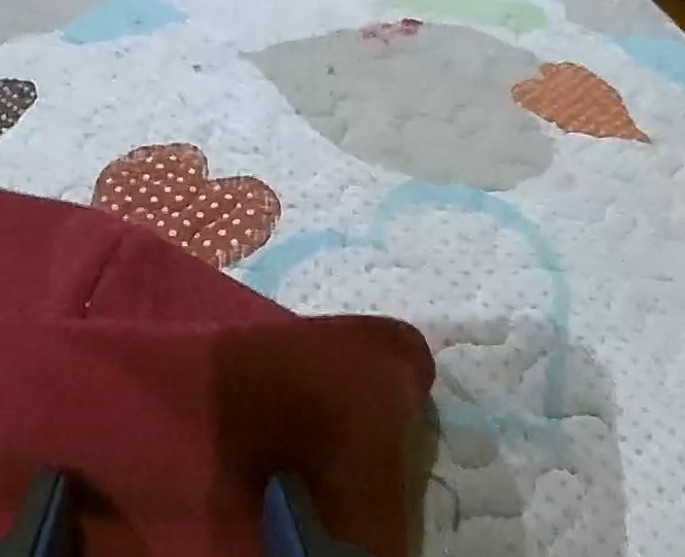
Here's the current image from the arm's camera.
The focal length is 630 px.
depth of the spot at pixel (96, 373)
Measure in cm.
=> 12.2 centimetres
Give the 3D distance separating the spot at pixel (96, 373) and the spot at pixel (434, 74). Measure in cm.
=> 18.8 centimetres
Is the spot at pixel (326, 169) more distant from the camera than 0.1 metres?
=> yes
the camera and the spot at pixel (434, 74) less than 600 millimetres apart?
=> yes
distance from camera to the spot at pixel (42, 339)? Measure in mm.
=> 126 millimetres
